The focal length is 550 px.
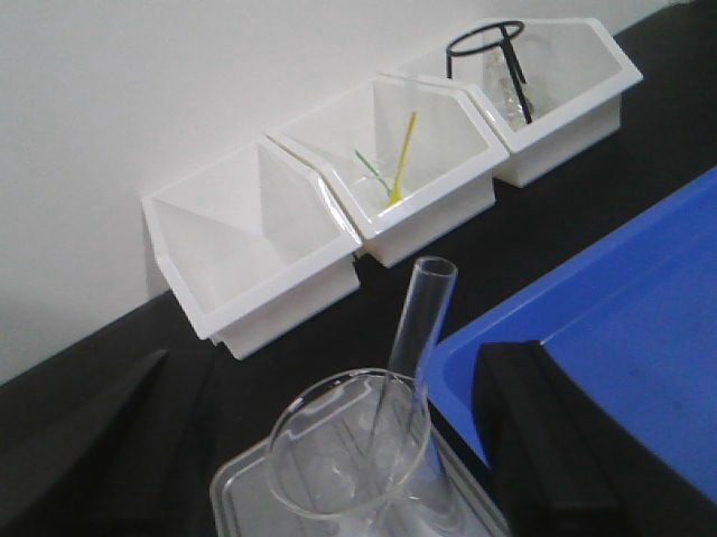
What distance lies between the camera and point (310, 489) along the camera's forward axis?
241 mm

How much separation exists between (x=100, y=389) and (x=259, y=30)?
1.328ft

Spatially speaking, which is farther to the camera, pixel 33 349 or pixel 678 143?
pixel 33 349

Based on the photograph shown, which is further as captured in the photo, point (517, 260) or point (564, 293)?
point (517, 260)

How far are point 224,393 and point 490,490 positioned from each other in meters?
0.24

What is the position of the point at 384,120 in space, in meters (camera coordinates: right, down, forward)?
(0.046, -0.148, 0.653)

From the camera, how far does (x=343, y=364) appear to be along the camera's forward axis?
17.31 inches

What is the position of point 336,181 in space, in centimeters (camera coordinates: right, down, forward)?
(-0.8, -5.6, 48.4)

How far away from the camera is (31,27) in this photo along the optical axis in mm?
519

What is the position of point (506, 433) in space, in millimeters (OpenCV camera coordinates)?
(25, 30, 88)

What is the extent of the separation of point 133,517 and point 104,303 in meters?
0.62

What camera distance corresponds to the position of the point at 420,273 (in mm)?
232

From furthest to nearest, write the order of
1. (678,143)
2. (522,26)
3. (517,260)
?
(522,26) → (678,143) → (517,260)

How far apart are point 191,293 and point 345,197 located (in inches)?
6.00

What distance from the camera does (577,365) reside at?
1.161 feet

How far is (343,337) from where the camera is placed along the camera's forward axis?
1.527 feet

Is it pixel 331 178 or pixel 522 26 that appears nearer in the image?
pixel 331 178

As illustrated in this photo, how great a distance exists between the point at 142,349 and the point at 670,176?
1.718 ft

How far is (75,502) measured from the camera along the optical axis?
0.07m

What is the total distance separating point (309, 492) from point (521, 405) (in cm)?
17.7

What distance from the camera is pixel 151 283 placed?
64.9cm

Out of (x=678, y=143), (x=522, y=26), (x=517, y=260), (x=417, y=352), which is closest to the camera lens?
(x=417, y=352)

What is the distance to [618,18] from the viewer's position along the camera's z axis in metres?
0.78
